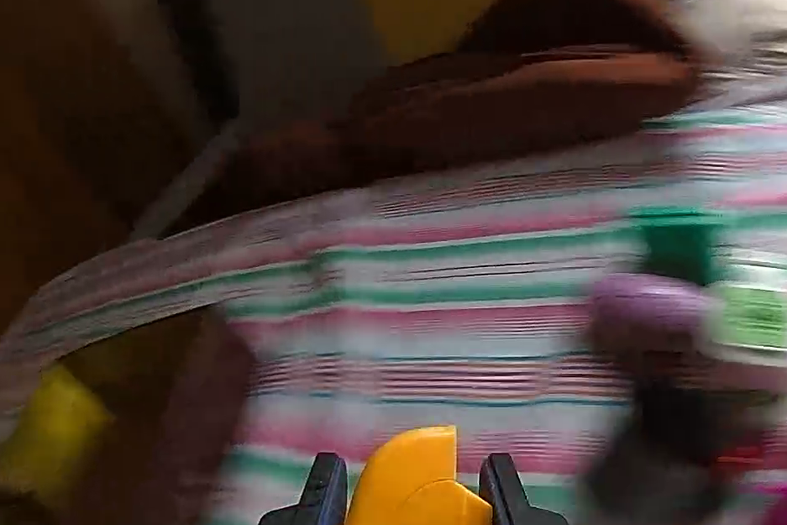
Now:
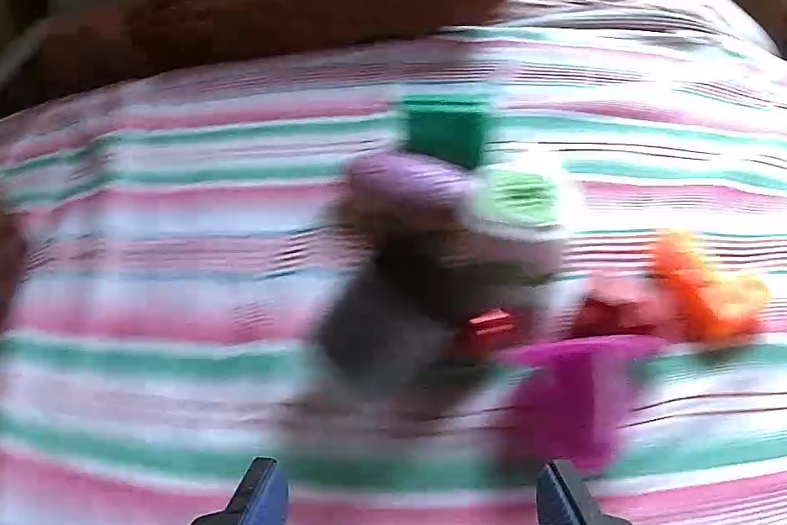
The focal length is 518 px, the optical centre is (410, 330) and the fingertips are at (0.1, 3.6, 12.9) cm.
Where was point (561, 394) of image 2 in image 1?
out of view
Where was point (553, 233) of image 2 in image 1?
out of view
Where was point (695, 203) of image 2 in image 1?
out of view
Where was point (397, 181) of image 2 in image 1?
[641, 307]
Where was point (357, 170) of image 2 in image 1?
[600, 294]
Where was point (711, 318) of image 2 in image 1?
out of view
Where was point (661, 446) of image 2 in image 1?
out of view
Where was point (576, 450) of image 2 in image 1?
out of view
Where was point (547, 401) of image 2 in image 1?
out of view
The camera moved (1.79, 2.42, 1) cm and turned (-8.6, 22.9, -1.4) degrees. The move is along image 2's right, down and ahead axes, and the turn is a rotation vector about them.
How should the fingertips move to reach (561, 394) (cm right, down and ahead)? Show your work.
Same point in image 1: out of view, so can't triangulate
Depth by eye ≈ 17.3 cm
Right of the camera ≈ 5.2 cm
Down from the camera ≈ 2.2 cm
From the fingertips = (right, down, depth) - fingertips = (5.2, 2.2, 17.3) - (0.1, 3.6, 12.9) = (5.1, -1.4, 4.4) cm
Between the fingers? no
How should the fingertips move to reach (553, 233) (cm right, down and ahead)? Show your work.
Same point in image 1: out of view, so can't triangulate
Depth by eye ≈ 20.2 cm
Right of the camera ≈ 5.8 cm
Down from the camera ≈ -3.9 cm
From the fingertips = (right, down, depth) - fingertips = (5.8, -3.9, 20.2) - (0.1, 3.6, 12.9) = (5.7, -7.5, 7.3) cm
Between the fingers? no
